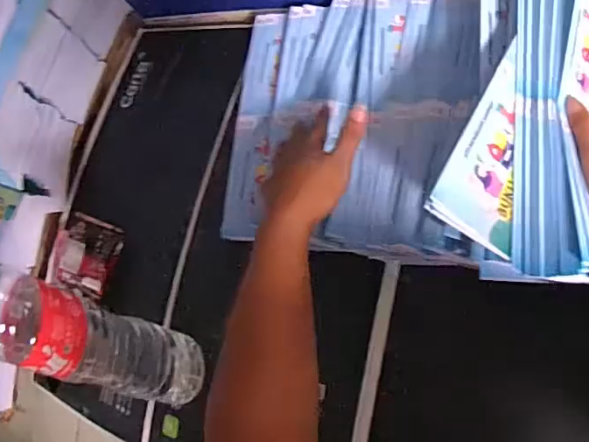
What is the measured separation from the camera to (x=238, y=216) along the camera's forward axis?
0.637 metres

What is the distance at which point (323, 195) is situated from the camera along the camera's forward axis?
0.469 m

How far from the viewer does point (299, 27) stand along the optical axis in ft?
2.183

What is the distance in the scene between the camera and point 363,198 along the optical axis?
0.533 meters

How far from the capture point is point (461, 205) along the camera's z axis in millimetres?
395

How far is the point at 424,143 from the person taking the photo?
518 mm

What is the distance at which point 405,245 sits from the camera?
1.619 ft

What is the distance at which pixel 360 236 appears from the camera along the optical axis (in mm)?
521
